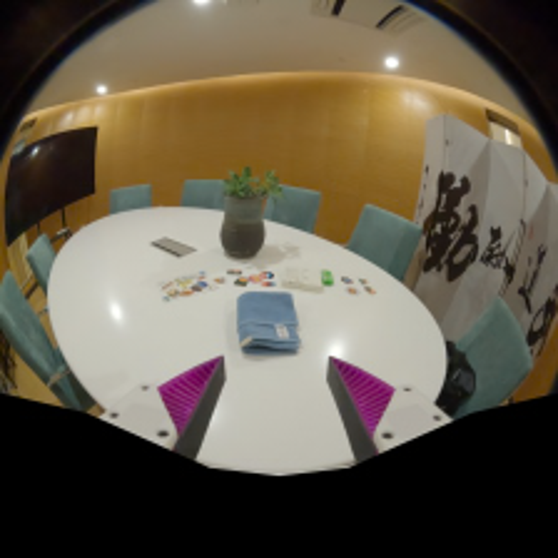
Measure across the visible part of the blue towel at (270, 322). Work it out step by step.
True size ≈ 16.6 cm
Edges: (237, 322), (297, 322)
Size in pixels = 297 - 237 = 60 px
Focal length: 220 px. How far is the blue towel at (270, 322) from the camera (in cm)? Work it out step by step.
Distance from the camera = focal length * true size / size in pixels = 220 * 16.6 / 60 = 60.9 cm
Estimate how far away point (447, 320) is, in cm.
141.0
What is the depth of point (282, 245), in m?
1.162
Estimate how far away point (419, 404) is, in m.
0.075
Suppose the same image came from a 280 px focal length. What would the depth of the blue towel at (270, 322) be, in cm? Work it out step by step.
Distance from the camera = focal length * true size / size in pixels = 280 * 16.6 / 60 = 77.5 cm
